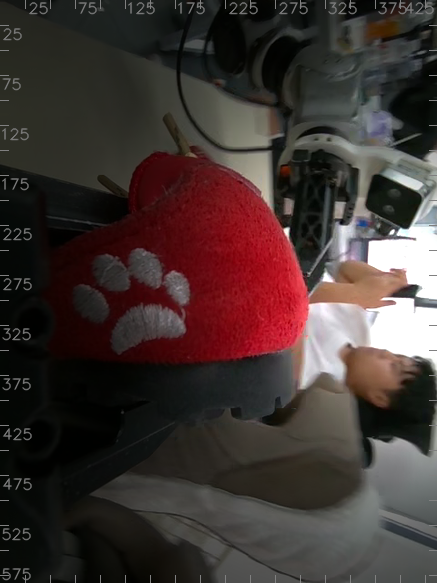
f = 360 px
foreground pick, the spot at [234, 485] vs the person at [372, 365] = The spot at [234, 485]
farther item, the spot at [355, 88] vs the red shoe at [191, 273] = The spot at [355, 88]
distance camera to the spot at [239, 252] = 60 millimeters
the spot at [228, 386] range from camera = 62 millimeters
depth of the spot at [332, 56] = 304 millimeters
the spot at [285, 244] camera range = 66 millimeters
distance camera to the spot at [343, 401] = 230 millimeters
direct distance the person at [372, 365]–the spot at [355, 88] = 784 millimeters
